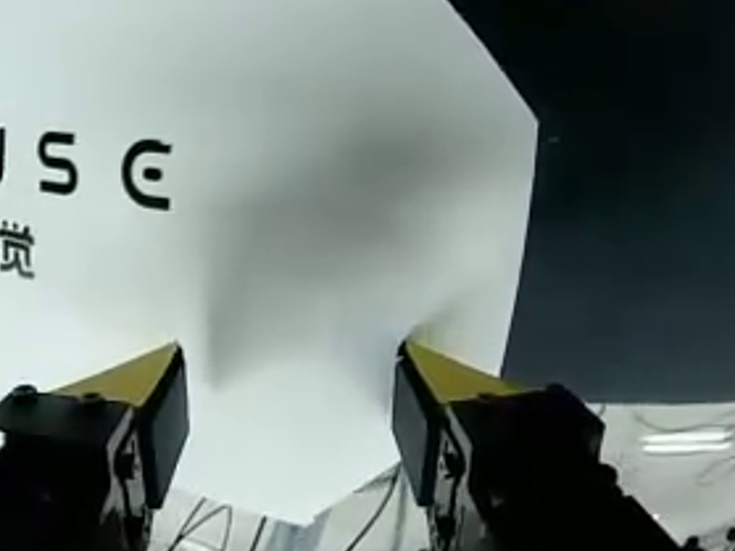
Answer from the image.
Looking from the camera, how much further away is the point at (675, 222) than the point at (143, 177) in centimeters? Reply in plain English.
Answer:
The distance from the camera to the point at (675, 222) exceeds that to the point at (143, 177) by 4.4 cm.
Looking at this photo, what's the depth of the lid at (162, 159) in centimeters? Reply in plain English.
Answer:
The distance from the camera to the lid at (162, 159) comes out to 11.5 cm.
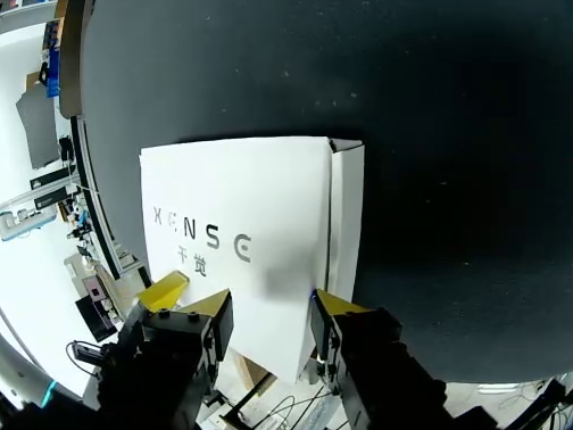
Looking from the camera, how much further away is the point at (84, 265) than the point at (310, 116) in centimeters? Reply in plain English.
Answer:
The distance from the camera to the point at (84, 265) exceeds that to the point at (310, 116) by 208.3 cm.
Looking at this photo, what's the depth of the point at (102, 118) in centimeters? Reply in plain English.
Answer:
The distance from the camera to the point at (102, 118) comes out to 35.9 cm.
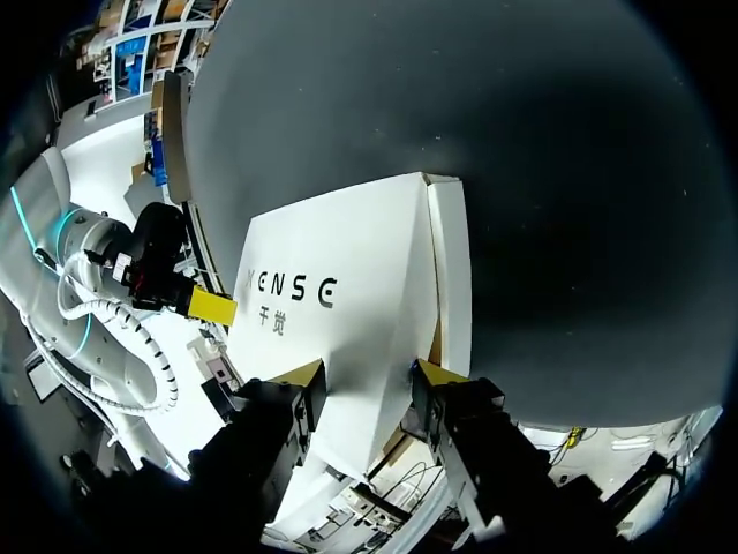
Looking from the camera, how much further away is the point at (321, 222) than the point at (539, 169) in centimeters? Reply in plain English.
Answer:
The distance from the camera to the point at (321, 222) exceeds that to the point at (539, 169) by 5.2 cm.
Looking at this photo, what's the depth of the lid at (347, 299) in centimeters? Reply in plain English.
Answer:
The distance from the camera to the lid at (347, 299) comes out to 11.9 cm.
